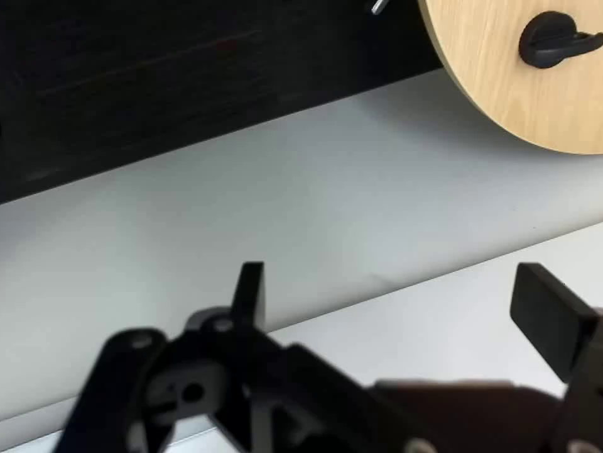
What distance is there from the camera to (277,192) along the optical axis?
909 mm

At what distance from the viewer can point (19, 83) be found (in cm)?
111.9

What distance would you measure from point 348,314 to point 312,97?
0.806 m

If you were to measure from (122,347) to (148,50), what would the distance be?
1.176m

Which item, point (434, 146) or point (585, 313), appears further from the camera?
point (434, 146)

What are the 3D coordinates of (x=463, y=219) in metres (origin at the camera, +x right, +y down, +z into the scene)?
(0.253, -0.011, 0.720)

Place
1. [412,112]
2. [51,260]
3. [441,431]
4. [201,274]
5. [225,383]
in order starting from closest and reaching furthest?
[441,431] → [225,383] → [201,274] → [51,260] → [412,112]

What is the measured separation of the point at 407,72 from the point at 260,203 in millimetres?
651

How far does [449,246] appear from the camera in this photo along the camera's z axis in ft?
2.229

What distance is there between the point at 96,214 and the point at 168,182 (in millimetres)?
169

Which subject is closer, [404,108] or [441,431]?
[441,431]

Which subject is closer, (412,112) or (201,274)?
(201,274)

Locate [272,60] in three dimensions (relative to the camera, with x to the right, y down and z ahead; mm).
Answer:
(-74, -431, 1198)

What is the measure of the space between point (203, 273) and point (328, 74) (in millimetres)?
727

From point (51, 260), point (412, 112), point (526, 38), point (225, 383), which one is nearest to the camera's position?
point (225, 383)

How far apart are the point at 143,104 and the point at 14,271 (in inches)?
20.52

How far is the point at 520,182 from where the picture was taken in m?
0.761

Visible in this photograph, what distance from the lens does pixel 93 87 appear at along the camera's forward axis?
1150mm

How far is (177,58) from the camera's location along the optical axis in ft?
3.786

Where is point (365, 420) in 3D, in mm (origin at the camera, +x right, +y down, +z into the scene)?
(10, 32, 75)

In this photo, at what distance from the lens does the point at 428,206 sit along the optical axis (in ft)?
2.514

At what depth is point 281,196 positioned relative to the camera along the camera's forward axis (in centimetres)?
89.7

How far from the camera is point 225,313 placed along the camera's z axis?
12.0cm
